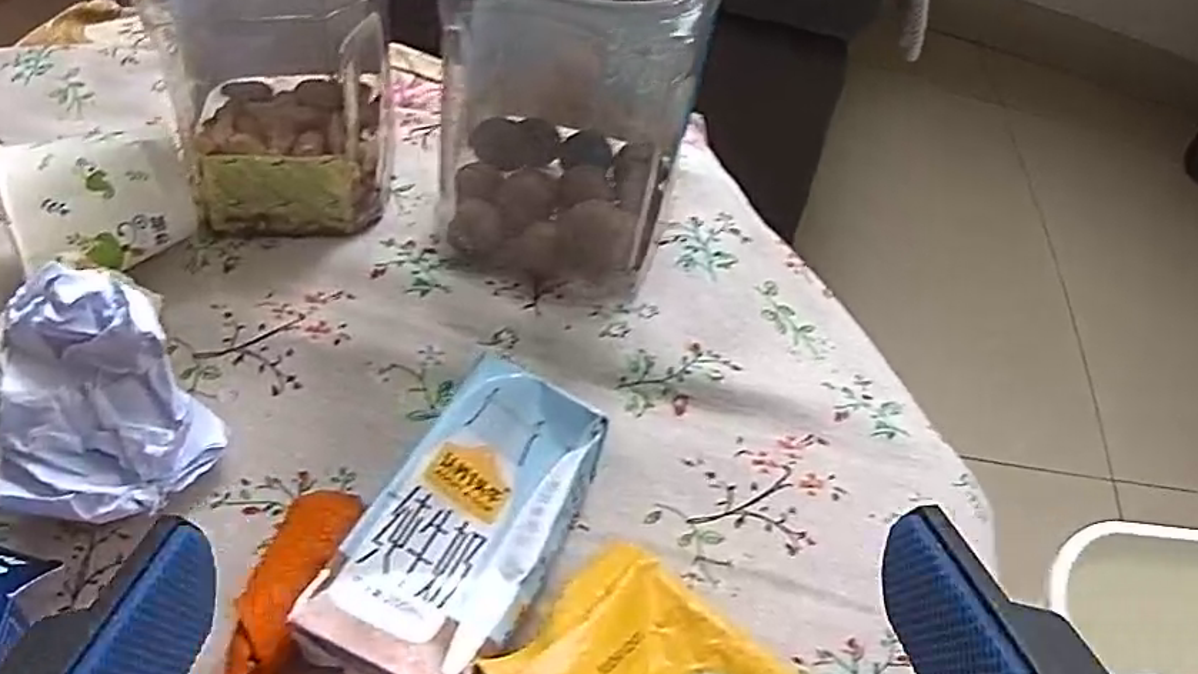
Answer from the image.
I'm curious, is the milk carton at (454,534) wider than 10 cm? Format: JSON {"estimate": false}
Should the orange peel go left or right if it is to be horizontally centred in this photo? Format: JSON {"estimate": "right"}
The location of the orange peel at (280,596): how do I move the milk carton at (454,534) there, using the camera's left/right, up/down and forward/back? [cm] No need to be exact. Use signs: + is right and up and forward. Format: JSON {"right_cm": -5, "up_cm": -2, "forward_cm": -2}
